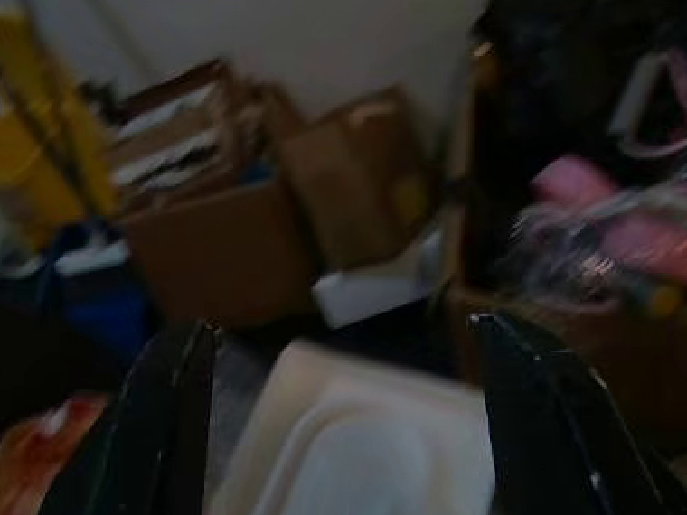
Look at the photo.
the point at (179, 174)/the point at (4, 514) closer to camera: the point at (4, 514)
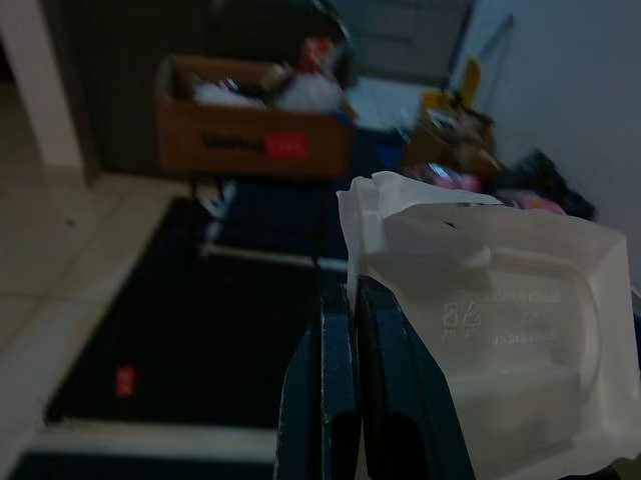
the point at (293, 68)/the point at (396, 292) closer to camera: the point at (396, 292)
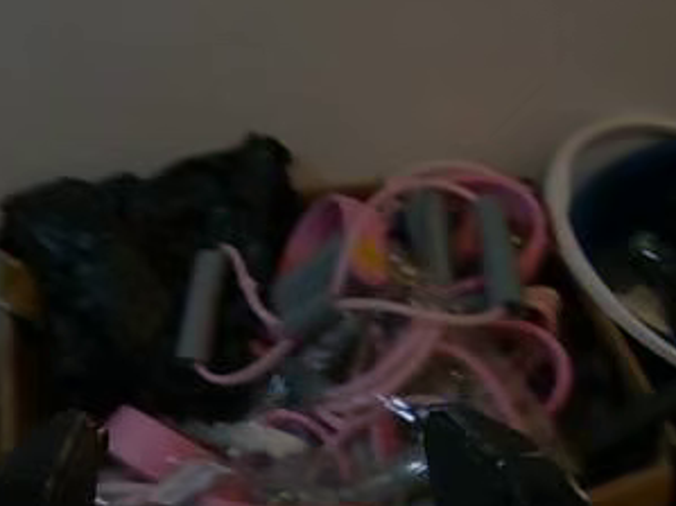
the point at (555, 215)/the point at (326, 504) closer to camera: the point at (326, 504)
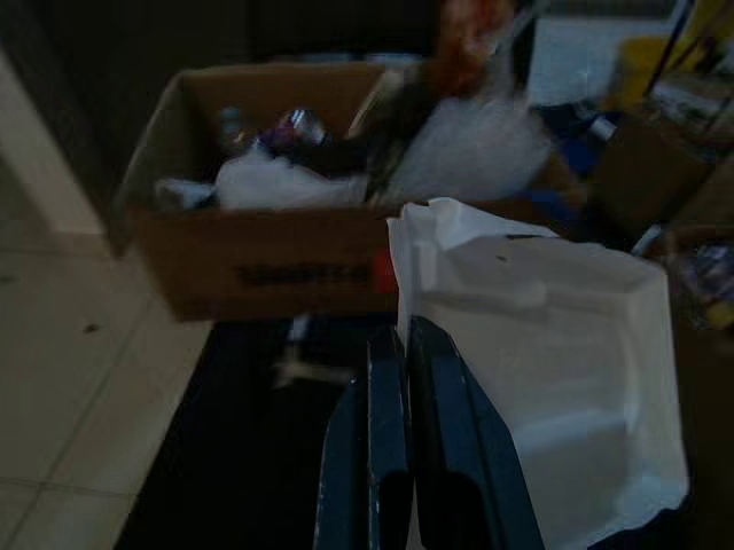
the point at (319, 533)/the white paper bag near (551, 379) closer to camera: the point at (319, 533)
